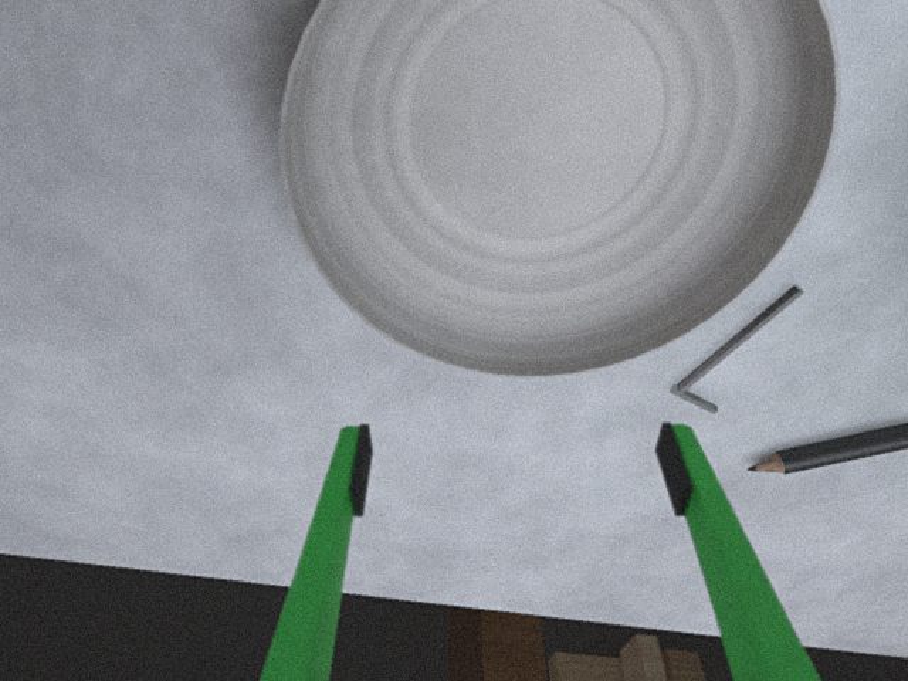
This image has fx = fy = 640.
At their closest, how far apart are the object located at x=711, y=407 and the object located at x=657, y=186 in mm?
around 73 mm
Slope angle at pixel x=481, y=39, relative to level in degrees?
around 0°
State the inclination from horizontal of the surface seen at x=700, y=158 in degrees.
around 32°
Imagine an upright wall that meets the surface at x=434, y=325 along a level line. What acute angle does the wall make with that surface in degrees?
around 23°
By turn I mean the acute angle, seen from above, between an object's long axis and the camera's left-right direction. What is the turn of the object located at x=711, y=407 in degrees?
around 58°
